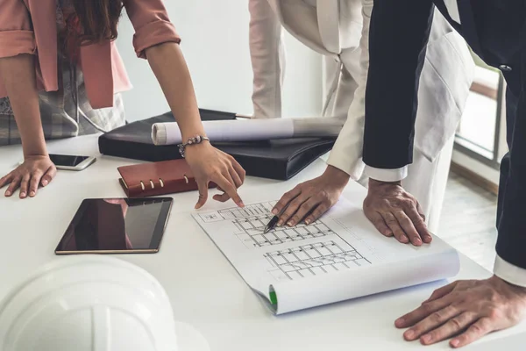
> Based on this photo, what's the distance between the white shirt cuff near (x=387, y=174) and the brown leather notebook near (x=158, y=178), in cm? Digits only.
37.3
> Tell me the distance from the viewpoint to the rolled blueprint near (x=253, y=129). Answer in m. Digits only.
1.680
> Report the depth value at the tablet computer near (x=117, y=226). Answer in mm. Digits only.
1446
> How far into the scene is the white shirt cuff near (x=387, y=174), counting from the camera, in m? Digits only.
1.474
